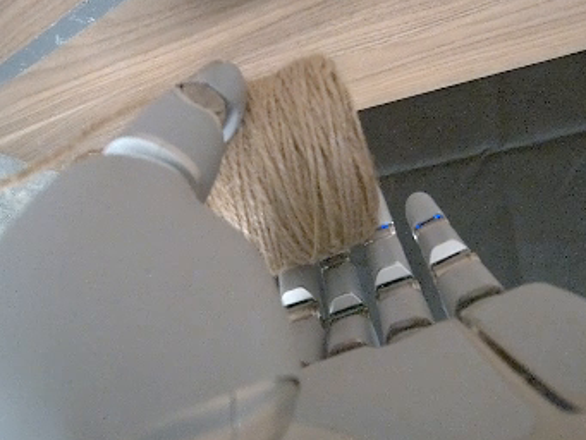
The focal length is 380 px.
Q: Report the point-to-point distance between point (566, 213) and point (286, 141). Measure in inches. Just the number.
A: 12.7
Q: i need the depth for point (294, 138)
Measure in inches. Just the number.
A: 5.0
Q: How far apart, point to point, are point (519, 79) and point (294, 138), in inches? Just the number.
A: 14.2
Q: Looking at this photo, what's the depth of point (519, 79), in inches? Just the number.
A: 15.5
Q: As seen in the photo, which lies farther from the camera: point (566, 213) or point (286, 141)?
A: point (566, 213)
